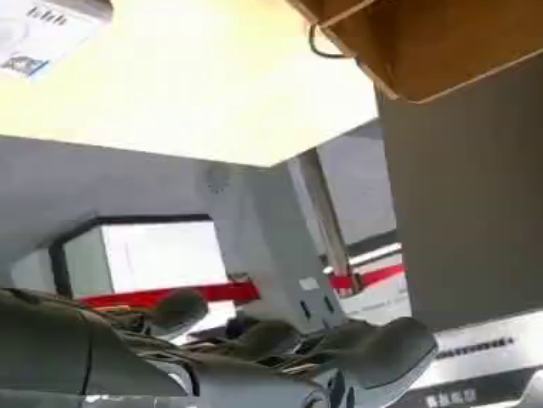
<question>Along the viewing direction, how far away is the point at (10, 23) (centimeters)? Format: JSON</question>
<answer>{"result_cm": 32.5}</answer>
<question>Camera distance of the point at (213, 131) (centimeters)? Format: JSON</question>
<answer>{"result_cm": 64.1}</answer>
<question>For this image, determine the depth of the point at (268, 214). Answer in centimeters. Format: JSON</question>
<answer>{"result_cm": 162.3}</answer>
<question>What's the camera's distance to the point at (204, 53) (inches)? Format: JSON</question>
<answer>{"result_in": 18.6}</answer>
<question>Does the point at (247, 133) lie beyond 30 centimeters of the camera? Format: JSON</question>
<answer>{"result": true}</answer>
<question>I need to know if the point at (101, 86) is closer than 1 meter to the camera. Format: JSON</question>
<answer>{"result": true}</answer>
